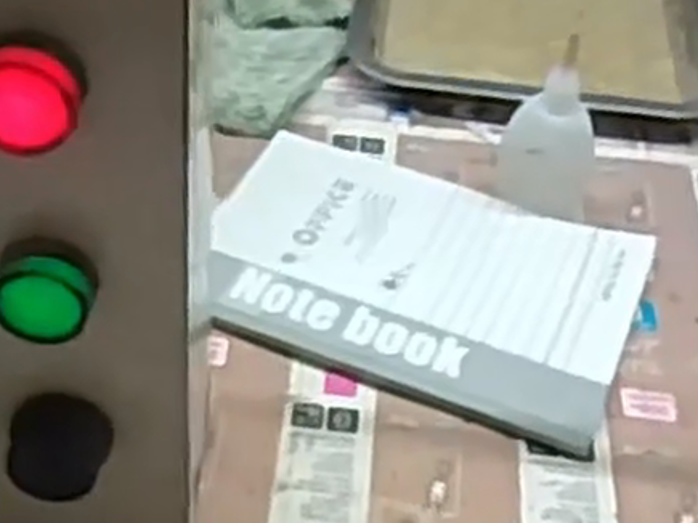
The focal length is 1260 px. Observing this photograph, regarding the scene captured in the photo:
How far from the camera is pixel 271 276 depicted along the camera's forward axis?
0.560 meters

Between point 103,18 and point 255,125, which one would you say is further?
point 255,125

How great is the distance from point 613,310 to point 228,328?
6.75 inches

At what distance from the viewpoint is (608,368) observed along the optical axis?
1.775 ft

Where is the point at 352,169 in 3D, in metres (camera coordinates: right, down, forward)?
(0.002, -0.046, 0.625)

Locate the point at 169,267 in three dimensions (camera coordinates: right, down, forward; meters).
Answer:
(-0.051, 0.002, 0.353)

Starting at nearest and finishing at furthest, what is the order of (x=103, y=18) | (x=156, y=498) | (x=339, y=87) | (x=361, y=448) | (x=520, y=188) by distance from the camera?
(x=103, y=18)
(x=156, y=498)
(x=361, y=448)
(x=520, y=188)
(x=339, y=87)

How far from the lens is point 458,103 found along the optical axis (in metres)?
0.683

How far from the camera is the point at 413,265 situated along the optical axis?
575 millimetres

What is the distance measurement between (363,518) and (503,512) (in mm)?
54

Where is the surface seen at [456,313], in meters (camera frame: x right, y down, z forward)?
(0.047, 0.023, 0.555)

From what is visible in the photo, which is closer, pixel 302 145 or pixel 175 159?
pixel 175 159

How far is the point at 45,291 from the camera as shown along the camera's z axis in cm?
34.4

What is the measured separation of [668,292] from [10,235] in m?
0.341

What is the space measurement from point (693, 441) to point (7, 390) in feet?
0.929

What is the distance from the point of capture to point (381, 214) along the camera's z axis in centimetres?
59.8

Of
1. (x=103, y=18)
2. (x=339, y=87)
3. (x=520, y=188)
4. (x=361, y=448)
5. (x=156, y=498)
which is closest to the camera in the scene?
(x=103, y=18)

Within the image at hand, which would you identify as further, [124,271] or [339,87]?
[339,87]

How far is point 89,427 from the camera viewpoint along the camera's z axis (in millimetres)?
393

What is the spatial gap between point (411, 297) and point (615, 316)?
0.091 meters

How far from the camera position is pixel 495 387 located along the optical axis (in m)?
0.530

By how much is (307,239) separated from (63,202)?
245 millimetres

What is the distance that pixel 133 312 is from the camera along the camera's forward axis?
365 mm
